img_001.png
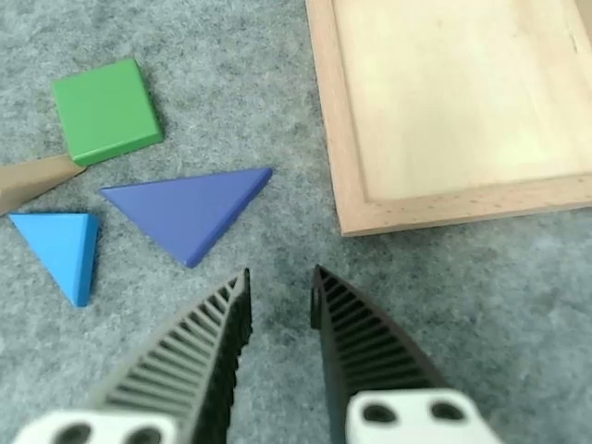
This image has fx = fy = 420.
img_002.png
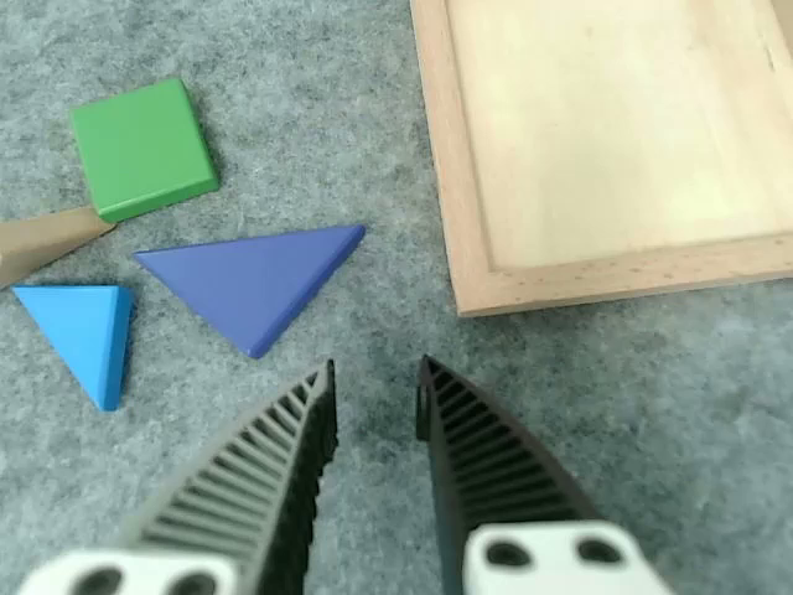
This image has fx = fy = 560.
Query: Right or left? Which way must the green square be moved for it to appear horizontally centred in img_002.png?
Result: right
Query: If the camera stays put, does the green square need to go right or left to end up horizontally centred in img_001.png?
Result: right
